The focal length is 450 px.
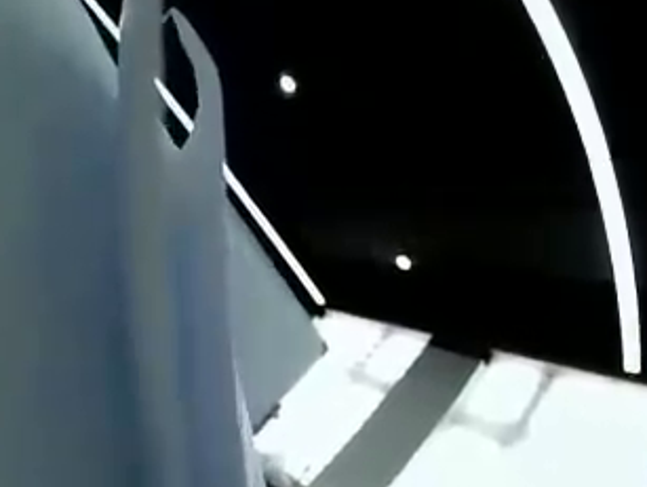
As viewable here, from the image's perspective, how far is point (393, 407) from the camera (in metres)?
3.49

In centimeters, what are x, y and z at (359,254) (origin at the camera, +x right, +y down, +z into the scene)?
(34.8, 9.8, 430.0)

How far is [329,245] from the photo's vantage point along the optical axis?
4524 millimetres

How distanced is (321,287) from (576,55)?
13.795 feet

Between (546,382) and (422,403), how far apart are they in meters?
1.03

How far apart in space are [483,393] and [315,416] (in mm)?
1548

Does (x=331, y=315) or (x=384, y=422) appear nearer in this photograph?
(x=384, y=422)

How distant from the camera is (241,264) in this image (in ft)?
4.83

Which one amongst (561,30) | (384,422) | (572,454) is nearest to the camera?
(561,30)

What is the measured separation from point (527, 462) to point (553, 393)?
1.967 ft

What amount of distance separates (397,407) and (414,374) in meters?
0.38

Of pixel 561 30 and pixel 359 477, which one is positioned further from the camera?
pixel 359 477

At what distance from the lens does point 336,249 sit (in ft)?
14.77

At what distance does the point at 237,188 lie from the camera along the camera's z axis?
14.901ft

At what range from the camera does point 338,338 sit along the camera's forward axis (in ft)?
15.61

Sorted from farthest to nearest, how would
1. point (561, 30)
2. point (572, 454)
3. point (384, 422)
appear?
point (384, 422) > point (572, 454) > point (561, 30)

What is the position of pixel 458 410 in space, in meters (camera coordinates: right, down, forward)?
(1.075, 1.232, 3.148)

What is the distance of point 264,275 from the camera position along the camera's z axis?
1.54 metres

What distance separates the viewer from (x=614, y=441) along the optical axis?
2.21m

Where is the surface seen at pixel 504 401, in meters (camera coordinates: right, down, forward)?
(1.399, 1.122, 2.997)

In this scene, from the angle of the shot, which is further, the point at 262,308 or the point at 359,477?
the point at 359,477

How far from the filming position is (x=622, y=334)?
6.803 ft

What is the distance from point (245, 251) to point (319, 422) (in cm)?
273.2
